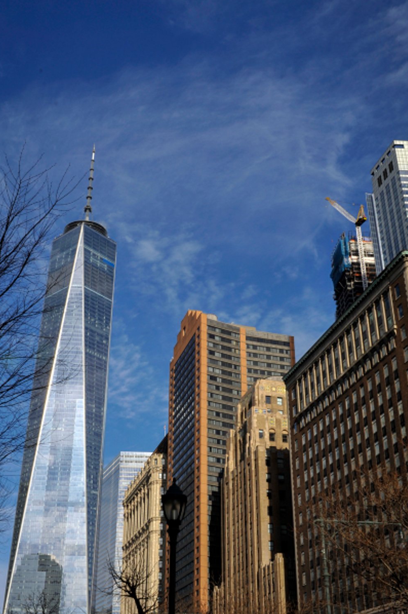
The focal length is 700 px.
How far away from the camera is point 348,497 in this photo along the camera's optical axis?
62.9 metres

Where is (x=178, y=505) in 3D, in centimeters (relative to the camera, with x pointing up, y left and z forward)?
(-492, 63, 1719)

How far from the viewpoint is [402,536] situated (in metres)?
32.5

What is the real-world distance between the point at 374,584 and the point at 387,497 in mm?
34689

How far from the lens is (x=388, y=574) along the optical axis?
34180 millimetres

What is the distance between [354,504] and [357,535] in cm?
1448

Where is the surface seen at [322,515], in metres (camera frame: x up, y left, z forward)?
(-14.41, -8.20, 48.09)

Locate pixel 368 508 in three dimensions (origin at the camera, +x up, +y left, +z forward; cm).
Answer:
(-2208, -1796, 7599)

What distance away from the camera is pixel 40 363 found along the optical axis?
2225 centimetres

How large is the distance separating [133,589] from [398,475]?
45.9 meters

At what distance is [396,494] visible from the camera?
33711 mm

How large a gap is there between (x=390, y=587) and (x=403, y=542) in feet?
9.07

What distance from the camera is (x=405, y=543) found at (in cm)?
3480

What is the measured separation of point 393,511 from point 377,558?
3823 mm

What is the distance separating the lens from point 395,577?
28234mm

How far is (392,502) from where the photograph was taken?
113ft

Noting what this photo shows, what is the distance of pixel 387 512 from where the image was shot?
32.9 m
